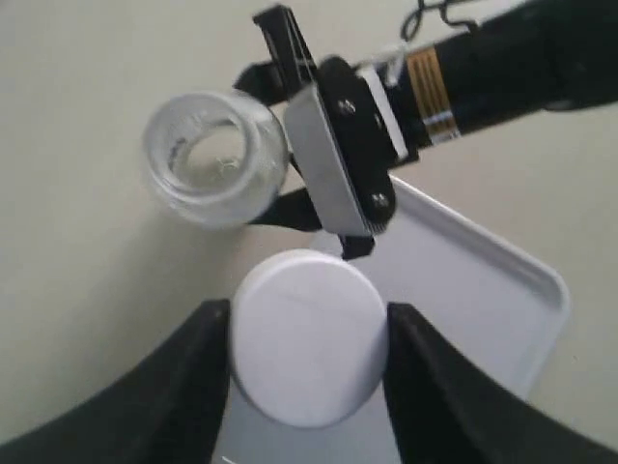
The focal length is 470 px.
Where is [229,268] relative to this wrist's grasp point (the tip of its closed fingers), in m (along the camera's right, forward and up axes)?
(-0.063, 0.252, -0.014)

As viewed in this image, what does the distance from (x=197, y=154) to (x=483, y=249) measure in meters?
0.24

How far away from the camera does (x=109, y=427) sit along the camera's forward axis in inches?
2.57

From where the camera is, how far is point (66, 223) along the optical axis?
37.6 centimetres

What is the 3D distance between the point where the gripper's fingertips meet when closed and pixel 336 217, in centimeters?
9.6

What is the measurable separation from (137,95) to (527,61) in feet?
1.00

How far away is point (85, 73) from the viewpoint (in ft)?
1.31

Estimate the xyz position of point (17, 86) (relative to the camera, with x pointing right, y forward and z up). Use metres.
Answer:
(-0.238, 0.396, 0.102)

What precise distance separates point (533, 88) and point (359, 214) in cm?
9.7

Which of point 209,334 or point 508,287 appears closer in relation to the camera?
point 209,334

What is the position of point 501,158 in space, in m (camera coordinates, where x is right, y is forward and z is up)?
(0.163, 0.401, 0.044)

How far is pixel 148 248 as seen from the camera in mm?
374

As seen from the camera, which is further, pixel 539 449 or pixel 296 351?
pixel 296 351

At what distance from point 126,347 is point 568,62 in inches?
13.16

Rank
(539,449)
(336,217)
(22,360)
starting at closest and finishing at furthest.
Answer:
1. (539,449)
2. (336,217)
3. (22,360)

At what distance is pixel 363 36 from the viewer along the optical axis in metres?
0.42

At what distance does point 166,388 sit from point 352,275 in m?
0.05

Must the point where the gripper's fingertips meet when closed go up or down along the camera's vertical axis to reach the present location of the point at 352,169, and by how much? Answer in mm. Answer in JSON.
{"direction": "up", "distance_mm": 49}

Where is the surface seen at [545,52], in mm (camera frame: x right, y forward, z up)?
(102, 205, 67)

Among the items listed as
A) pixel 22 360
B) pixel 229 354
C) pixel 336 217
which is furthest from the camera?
pixel 22 360

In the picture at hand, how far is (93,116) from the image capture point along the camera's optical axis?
393 mm

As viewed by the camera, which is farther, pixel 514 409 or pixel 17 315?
pixel 17 315

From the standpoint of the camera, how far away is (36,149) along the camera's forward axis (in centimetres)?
38.6

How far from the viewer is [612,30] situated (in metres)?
0.19

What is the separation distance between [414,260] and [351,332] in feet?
0.93

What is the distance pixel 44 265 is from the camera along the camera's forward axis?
1.210 ft

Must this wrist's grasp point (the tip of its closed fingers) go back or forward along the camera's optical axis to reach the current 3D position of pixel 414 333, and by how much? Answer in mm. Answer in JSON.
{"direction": "back", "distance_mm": 23}
